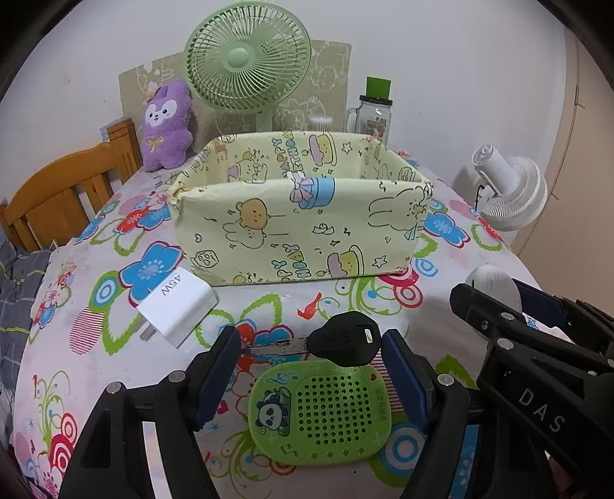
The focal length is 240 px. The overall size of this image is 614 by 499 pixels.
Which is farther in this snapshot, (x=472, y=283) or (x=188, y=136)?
(x=188, y=136)

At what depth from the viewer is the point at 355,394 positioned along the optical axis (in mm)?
137

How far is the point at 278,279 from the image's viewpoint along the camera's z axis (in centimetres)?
20.2

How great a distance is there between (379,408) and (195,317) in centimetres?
15.3

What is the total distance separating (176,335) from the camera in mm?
156

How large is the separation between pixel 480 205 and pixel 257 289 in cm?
74.4

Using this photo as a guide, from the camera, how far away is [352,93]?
477mm

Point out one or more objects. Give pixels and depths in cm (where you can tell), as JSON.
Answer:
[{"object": "wooden headboard", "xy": [61, 192]}, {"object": "yellow cartoon-print box", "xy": [299, 230], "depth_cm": 16.5}, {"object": "green panda speaker", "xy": [321, 413], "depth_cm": 12.8}, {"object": "black-headed key", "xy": [344, 342], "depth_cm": 11.7}, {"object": "purple plush", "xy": [167, 123], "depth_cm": 37.1}, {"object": "green desk fan", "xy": [248, 58]}]

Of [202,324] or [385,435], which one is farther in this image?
[202,324]

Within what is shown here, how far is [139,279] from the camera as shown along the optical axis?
0.208 m

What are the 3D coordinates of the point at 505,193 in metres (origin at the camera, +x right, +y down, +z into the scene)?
(0.616, -0.237, 0.523)

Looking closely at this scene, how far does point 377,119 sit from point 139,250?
0.492m

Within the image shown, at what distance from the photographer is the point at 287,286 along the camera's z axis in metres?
0.210

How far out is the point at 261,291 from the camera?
20.4 cm

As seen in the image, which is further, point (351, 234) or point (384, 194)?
point (351, 234)

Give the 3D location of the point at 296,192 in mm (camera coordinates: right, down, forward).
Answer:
(-8, -48, 142)

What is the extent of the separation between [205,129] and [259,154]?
37.4 cm

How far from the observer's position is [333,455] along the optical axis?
0.108m
